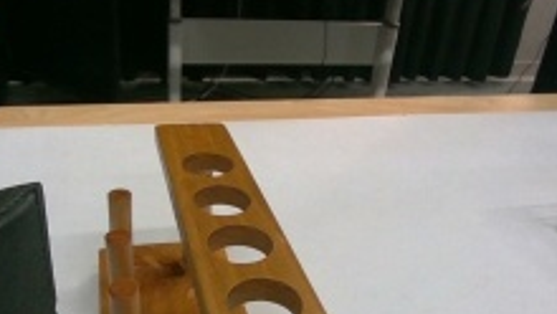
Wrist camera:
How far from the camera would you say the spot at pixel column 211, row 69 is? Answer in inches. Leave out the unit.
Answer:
91.1
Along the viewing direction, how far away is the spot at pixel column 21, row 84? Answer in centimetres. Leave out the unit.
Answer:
201.8
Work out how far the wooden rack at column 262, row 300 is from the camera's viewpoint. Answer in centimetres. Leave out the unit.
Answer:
17.5
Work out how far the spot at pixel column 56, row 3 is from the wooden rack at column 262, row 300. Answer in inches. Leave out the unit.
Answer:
69.9
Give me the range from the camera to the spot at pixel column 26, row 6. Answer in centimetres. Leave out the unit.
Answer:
182.3
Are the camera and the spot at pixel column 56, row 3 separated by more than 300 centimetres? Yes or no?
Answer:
No
